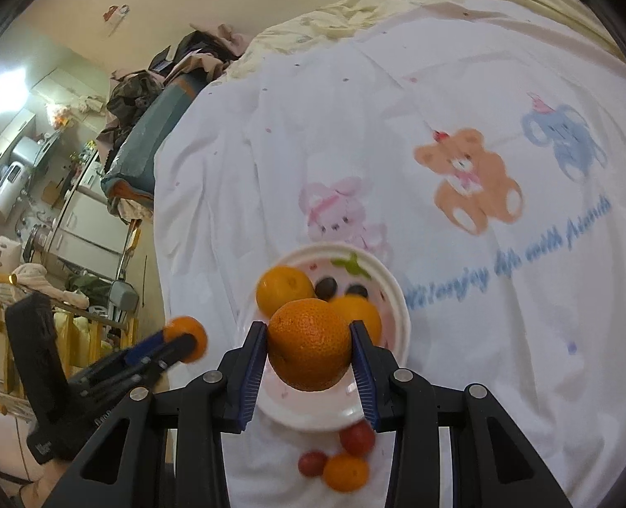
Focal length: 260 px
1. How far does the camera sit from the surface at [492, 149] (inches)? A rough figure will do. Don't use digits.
Nine inches
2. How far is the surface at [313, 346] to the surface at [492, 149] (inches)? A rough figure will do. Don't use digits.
Eleven inches
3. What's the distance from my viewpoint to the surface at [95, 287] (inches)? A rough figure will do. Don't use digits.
Sixty-two inches
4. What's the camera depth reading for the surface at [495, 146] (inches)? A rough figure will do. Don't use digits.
Nine inches
